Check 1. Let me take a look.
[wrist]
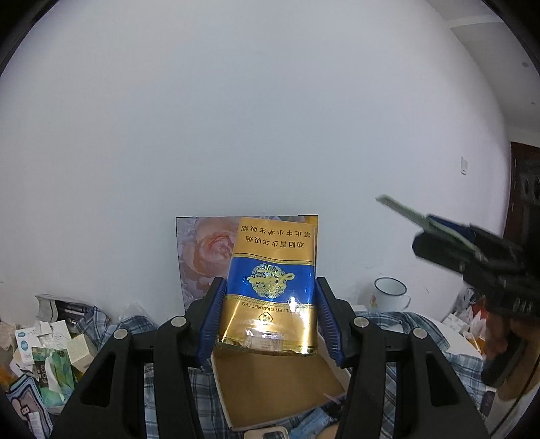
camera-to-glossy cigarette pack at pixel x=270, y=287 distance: 0.109m
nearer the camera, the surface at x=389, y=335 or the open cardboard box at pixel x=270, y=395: the surface at x=389, y=335
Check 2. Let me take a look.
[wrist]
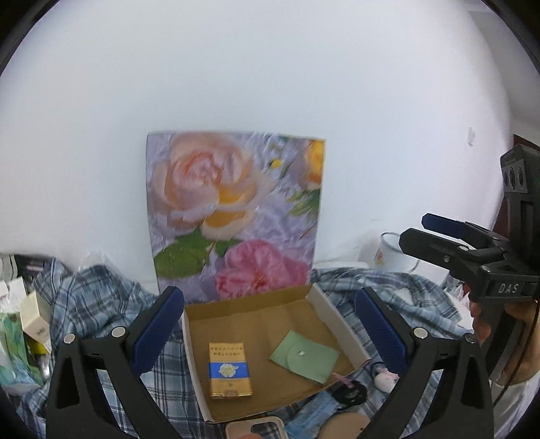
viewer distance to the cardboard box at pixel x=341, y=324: 0.299m
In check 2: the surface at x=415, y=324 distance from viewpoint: 0.308m
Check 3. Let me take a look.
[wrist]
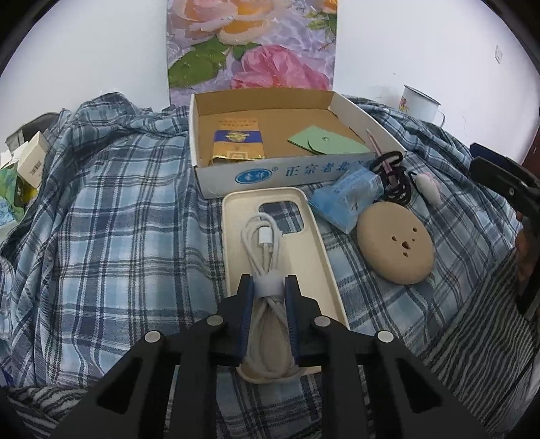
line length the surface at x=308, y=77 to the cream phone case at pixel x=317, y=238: 0.309m
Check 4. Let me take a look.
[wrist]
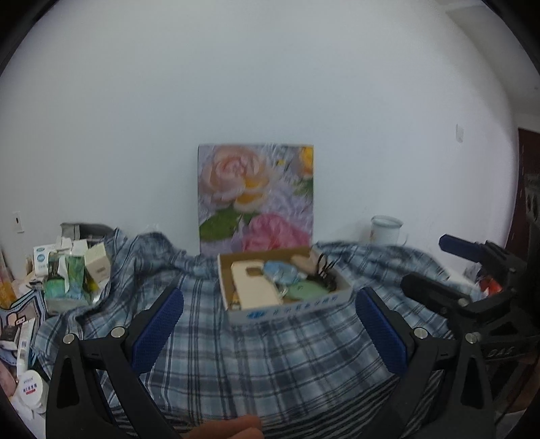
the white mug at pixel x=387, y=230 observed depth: 0.542m
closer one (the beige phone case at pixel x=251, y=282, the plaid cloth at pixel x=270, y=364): the plaid cloth
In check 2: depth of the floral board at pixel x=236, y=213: 0.328m
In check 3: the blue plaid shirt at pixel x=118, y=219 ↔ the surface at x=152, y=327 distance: 0.114m
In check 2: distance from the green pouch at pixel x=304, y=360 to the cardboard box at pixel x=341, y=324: 0.084m
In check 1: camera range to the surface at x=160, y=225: 0.382m
